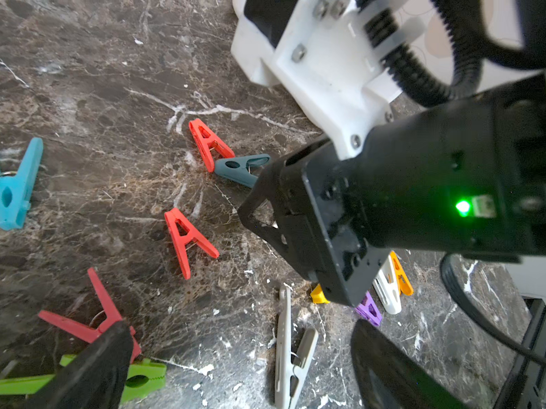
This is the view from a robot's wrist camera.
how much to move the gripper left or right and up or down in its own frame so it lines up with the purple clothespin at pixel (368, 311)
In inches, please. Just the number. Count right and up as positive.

+5.0, -4.0

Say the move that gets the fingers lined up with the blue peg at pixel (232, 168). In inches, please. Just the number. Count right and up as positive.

-0.3, +0.8

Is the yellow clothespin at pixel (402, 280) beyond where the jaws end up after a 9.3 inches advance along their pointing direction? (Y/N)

N

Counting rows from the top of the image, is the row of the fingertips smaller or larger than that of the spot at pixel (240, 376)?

smaller

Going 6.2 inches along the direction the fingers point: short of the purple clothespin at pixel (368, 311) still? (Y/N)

N

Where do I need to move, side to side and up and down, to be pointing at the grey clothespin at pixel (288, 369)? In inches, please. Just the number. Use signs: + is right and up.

+1.4, -3.5

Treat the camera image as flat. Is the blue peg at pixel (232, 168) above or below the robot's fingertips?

above

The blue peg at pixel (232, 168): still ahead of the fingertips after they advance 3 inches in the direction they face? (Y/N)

Y

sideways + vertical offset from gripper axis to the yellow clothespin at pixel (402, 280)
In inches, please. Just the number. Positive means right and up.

+7.5, -4.3

